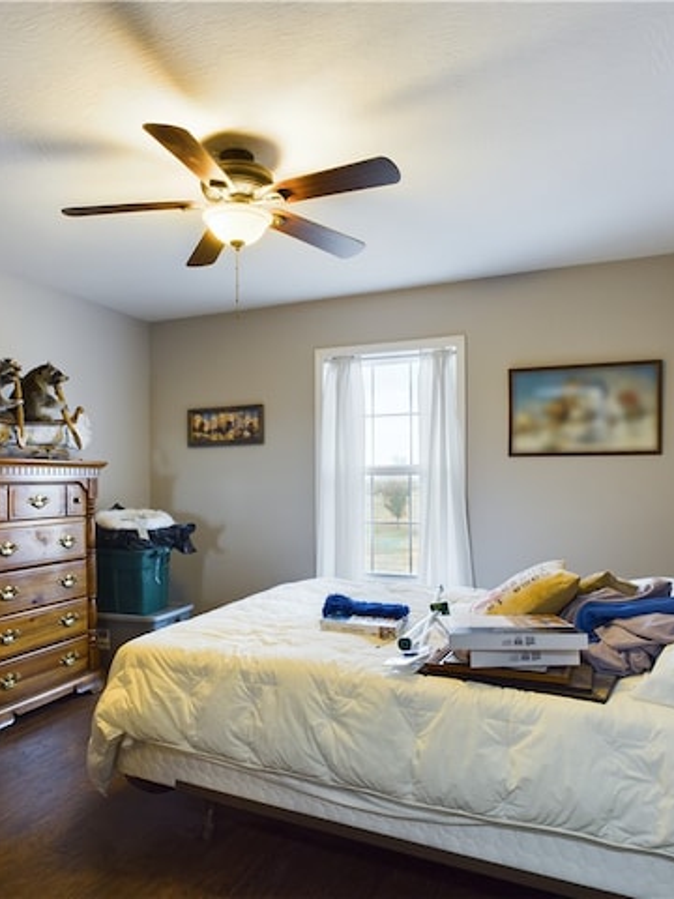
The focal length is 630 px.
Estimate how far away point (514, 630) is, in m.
1.735
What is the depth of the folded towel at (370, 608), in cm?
247.5
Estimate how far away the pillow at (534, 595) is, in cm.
205.3
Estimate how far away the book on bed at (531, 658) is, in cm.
172.2
